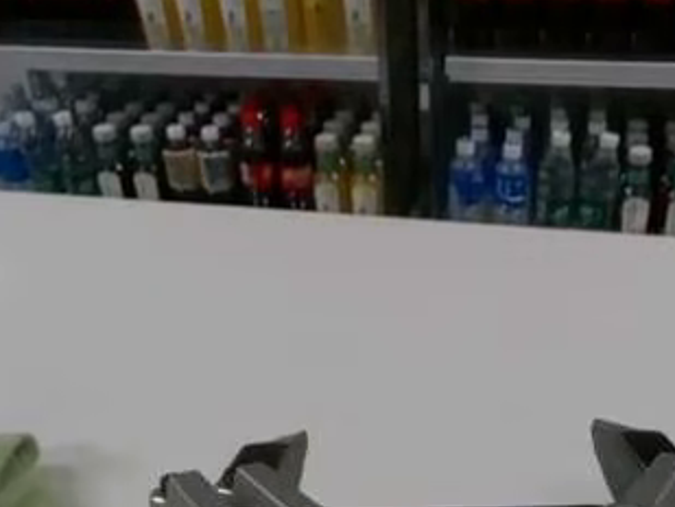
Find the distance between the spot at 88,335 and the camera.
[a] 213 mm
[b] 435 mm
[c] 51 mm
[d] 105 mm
b
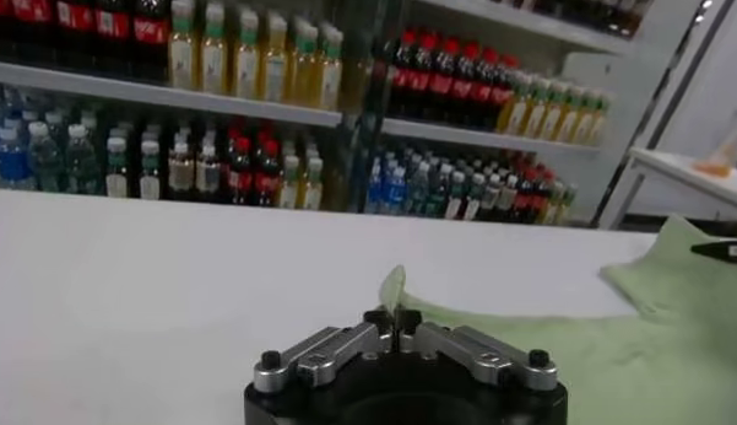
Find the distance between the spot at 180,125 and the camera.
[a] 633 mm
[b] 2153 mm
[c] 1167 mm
c
